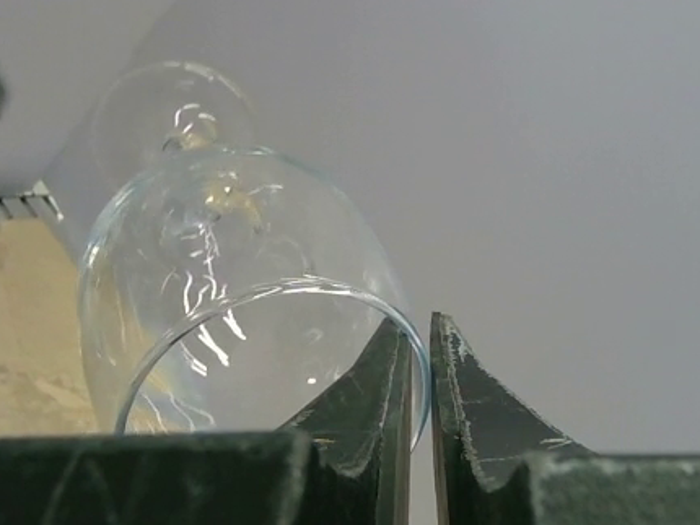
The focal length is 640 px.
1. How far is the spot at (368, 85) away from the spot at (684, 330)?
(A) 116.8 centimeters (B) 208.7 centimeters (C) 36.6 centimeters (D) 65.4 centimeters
C
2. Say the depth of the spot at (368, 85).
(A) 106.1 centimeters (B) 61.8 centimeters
B
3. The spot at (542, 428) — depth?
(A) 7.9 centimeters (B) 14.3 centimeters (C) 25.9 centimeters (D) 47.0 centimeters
A
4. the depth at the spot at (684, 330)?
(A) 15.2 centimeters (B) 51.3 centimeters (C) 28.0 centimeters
B
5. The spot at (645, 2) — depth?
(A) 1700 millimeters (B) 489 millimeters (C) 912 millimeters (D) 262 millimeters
B
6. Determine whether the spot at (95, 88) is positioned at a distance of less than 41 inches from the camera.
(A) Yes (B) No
A
